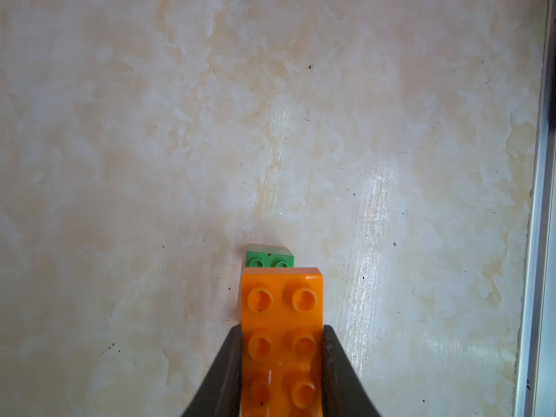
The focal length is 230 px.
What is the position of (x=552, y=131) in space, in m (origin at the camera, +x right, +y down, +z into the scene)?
(0.263, -0.069, 0.219)

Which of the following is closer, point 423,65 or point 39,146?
point 39,146

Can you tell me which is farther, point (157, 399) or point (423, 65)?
point (423, 65)

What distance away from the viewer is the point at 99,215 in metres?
0.19

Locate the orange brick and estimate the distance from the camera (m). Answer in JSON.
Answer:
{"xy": [282, 343], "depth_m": 0.084}

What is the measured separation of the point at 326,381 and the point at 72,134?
0.813 feet

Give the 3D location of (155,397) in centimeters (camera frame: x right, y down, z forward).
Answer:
(-9.7, 14.2, 19.0)

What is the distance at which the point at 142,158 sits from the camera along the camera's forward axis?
0.649 feet

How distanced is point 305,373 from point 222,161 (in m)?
0.16

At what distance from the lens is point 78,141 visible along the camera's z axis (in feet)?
0.64

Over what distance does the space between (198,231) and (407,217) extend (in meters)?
0.18

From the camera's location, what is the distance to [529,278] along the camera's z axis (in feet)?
0.70

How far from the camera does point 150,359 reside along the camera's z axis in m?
0.19

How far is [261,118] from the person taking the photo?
20.5 centimetres

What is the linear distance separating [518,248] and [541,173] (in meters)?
0.07

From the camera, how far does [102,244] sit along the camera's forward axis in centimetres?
19.3

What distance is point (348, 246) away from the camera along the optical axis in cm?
20.4

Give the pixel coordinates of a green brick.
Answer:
(269,259)
